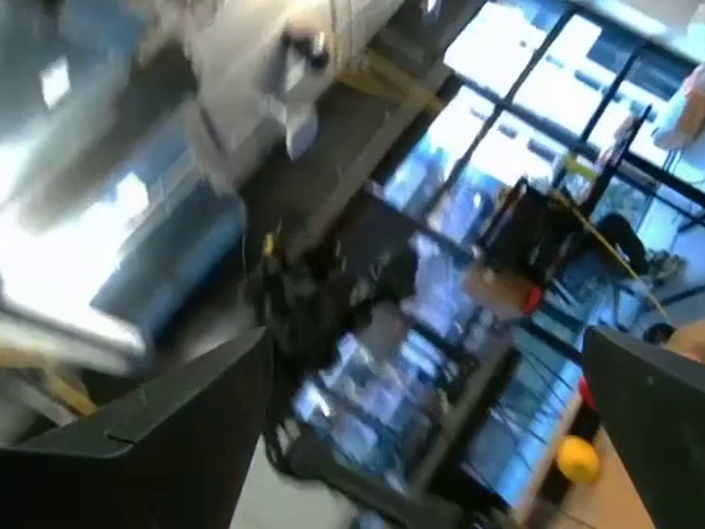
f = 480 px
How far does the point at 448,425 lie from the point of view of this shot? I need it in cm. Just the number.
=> 110
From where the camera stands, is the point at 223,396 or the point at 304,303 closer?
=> point at 223,396
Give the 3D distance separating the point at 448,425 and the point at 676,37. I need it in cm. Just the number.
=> 459
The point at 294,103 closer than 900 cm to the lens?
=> Yes
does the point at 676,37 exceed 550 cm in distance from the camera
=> No
